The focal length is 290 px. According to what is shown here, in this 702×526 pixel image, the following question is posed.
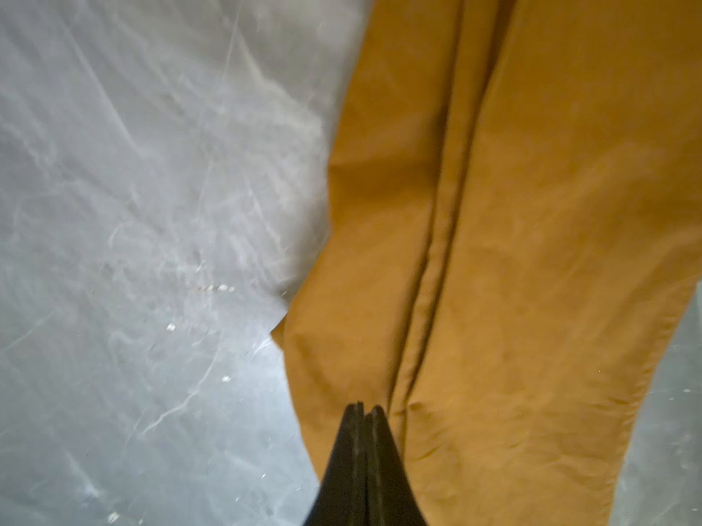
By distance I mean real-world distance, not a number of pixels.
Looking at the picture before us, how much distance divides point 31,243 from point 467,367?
0.872 feet

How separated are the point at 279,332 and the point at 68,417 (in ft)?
0.527

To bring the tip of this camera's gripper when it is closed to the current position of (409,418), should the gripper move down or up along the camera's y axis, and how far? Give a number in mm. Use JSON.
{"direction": "down", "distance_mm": 48}

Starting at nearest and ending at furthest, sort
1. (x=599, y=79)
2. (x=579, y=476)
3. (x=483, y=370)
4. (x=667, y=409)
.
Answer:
(x=599, y=79), (x=483, y=370), (x=579, y=476), (x=667, y=409)

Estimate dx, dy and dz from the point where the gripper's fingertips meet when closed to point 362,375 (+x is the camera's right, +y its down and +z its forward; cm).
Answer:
(0.5, 1.8, 9.1)

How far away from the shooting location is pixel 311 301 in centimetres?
17.1

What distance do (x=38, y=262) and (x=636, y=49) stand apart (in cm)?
34.7

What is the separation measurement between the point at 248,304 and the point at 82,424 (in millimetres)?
139

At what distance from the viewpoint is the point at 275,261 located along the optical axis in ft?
0.625

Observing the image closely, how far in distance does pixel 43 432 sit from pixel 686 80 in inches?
17.44

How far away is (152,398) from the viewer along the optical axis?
208 millimetres

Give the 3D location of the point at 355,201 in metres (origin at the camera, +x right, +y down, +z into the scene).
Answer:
(0.003, -0.033, 0.166)

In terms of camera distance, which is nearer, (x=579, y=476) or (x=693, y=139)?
(x=693, y=139)

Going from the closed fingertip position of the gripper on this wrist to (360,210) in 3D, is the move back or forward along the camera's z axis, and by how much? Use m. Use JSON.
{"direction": "forward", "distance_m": 0.069}

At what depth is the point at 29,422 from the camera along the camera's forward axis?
20.1 cm

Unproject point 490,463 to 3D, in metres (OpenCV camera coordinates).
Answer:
(0.104, 0.140, 0.219)

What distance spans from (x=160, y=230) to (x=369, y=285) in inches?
4.96

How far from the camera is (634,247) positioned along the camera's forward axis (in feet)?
0.605

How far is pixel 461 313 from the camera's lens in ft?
0.594

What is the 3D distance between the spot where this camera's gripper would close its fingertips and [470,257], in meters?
0.113

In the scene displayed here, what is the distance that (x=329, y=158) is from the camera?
0.165 meters

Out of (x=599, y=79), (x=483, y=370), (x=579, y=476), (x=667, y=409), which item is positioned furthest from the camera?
(x=667, y=409)

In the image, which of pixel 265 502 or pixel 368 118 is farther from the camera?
pixel 265 502

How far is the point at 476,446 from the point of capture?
21.1cm

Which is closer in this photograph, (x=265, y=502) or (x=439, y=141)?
(x=439, y=141)

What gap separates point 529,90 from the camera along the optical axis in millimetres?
151

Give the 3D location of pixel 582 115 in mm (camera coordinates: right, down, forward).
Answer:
(128, -76, 157)
